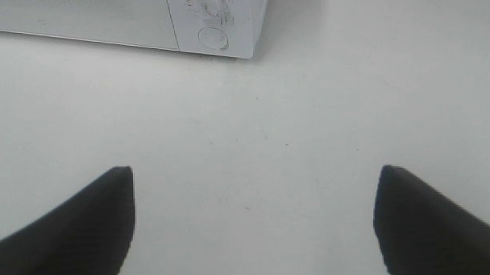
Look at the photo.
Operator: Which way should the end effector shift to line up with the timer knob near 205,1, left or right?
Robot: Left.
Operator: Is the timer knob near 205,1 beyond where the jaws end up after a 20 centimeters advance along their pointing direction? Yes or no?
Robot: Yes.
